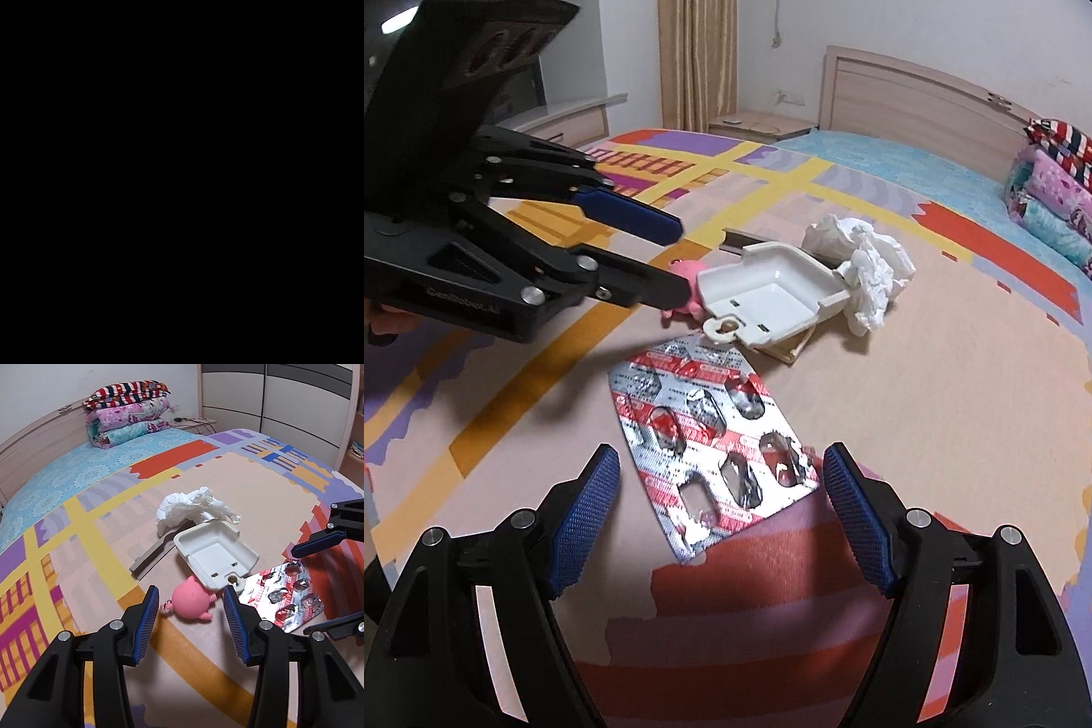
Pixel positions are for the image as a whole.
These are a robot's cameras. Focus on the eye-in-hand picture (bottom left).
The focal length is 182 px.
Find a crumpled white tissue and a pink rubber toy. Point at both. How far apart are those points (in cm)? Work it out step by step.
Crumpled white tissue: at (193, 506), depth ≈ 16.6 cm
Pink rubber toy: at (191, 605), depth ≈ 12.7 cm
Offset across the image ≈ 8.0 cm
Depth offset = 16.6 − 12.7 = 3.9 cm
Distance = √(offset across the image² + depth offset²) = √(8.0² + 3.9²) = 8.9 cm
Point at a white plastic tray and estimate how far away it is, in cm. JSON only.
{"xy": [214, 553], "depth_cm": 16.2}
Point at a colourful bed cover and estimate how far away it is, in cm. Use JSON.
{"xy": [261, 491], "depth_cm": 24.0}
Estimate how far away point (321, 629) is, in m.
0.10
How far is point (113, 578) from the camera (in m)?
0.16
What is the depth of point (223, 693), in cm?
10.1
